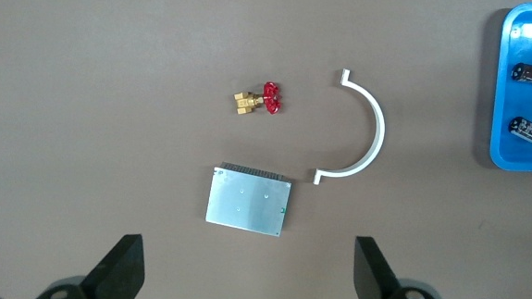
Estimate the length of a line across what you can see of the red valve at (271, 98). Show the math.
Physical size ≈ 5.0 cm
Edges: (269, 81), (273, 113)
Apparent size = sqrt((273 - 269)^2 + (113 - 81)^2) = 32 px
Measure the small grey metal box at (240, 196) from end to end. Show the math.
Physical size ≈ 12.9 cm
Edges: (210, 190), (286, 207)
Apparent size = sqrt((286 - 210)^2 + (207 - 190)^2) = 78 px
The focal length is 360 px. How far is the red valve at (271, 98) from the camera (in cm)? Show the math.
Depth = focal length * physical size / apparent size = 360 * 5.0 / 32 = 56.2 cm
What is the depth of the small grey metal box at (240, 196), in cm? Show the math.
Depth = focal length * physical size / apparent size = 360 * 12.9 / 78 = 59.5 cm
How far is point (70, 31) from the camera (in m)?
0.611
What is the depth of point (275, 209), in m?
0.603
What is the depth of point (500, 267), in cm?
63.6
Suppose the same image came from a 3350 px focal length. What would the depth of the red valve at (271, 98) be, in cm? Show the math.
Depth = focal length * physical size / apparent size = 3350 * 5.0 / 32 = 523.4 cm
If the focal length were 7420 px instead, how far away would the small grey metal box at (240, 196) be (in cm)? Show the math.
Depth = focal length * physical size / apparent size = 7420 * 12.9 / 78 = 1227.2 cm
